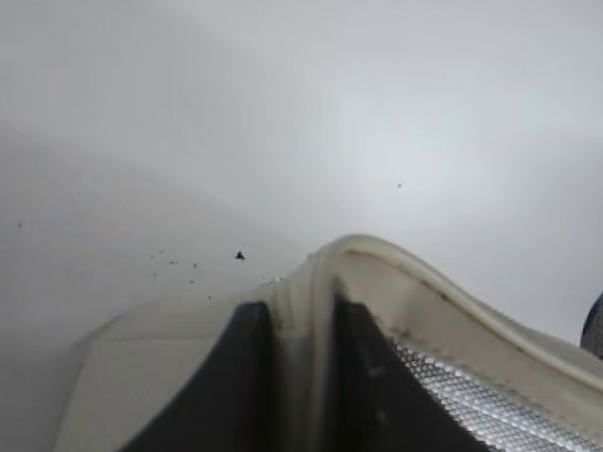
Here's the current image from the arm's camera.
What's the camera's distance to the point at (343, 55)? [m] 0.293 meters
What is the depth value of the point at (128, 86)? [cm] 24.2 centimeters
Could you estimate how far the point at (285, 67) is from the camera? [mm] 277 millimeters
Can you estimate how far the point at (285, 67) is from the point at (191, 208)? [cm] 8.1 centimeters
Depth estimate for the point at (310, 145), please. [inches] 10.9 inches
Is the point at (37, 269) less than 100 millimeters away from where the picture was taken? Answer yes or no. no
